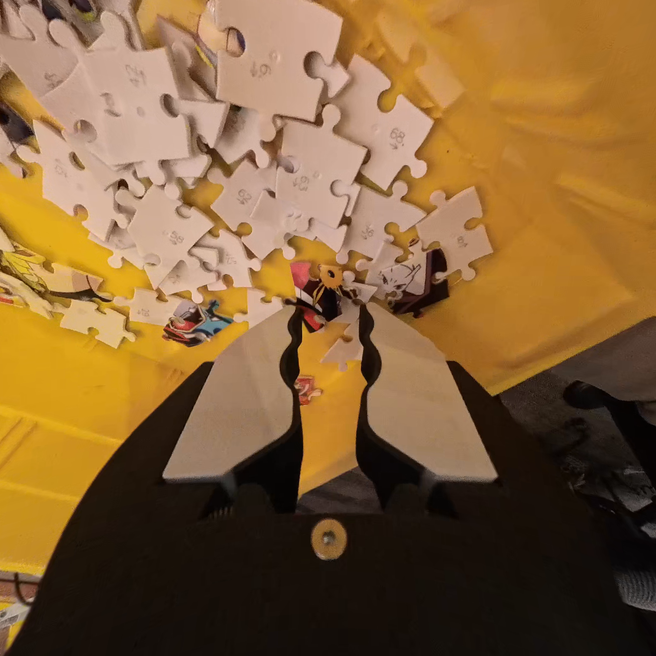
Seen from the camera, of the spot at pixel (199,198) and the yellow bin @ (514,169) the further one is the spot at pixel (199,198).
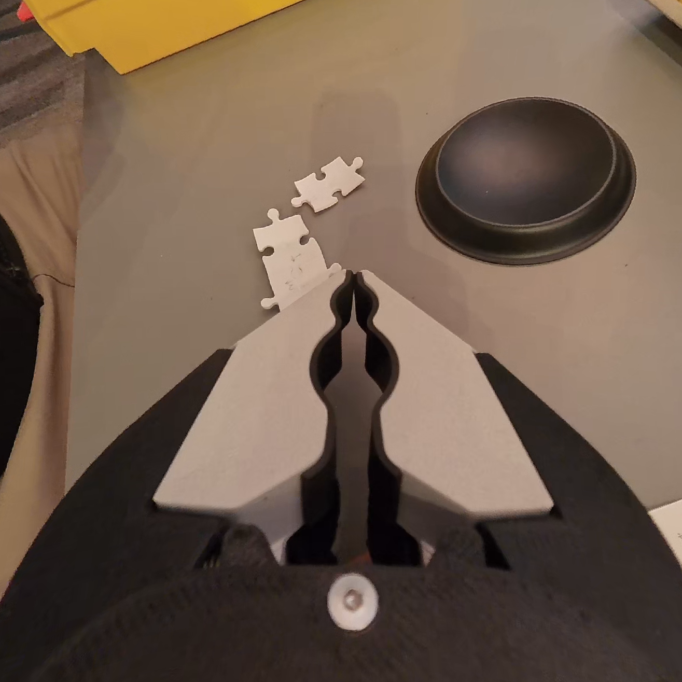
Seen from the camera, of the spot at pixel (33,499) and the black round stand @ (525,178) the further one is the spot at pixel (33,499).
